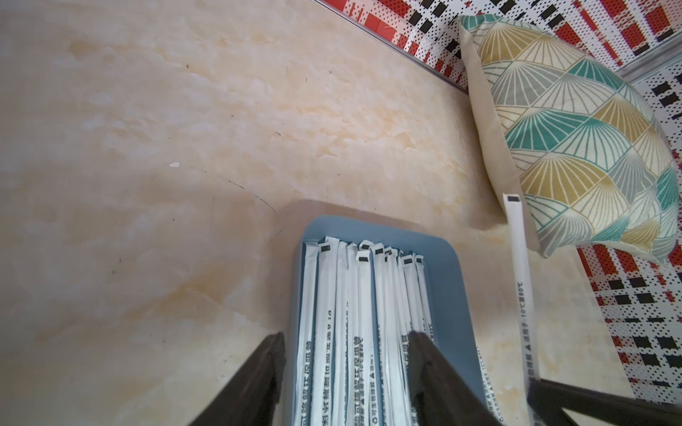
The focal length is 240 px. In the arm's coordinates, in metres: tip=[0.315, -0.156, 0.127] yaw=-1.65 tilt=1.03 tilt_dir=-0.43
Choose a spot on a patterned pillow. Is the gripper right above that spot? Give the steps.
Patterned pillow: pixel (586, 158)
Spot straight below the gripper: (269, 342)
Gap right in the picture ≈ 0.346 m
Gap up in the picture ≈ 0.199 m
Picture right, in the arm's axes = (cos(yaw), sin(yaw)) = (cos(-1.65), sin(-1.65)) = (-0.079, -0.997)
Picture up, in the arm's axes = (-sin(yaw), cos(yaw)) = (0.997, -0.079)
Move = gap right × picture right + gap up × picture up = 0.346 × (-0.079, -0.997) + 0.199 × (0.997, -0.079) = (0.171, -0.361) m
Goal = tip + move = (0.315, -0.156) + (0.171, -0.361) = (0.486, -0.517) m
Distance to move = √(0.171² + (-0.361)²) = 0.399 m
Lined up (within 0.02 m)? 0.399 ≥ 0.02, so no
